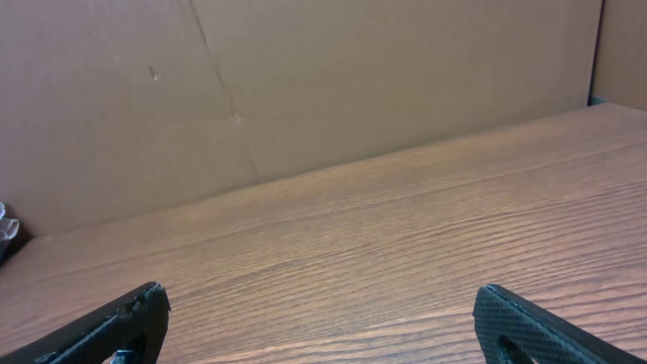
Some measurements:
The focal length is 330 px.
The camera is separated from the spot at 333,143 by 0.627 m.
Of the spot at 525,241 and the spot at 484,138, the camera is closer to the spot at 525,241.
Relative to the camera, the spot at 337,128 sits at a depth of 0.615 m.
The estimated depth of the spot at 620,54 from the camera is 0.550 m.
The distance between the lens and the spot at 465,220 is 0.400 m.
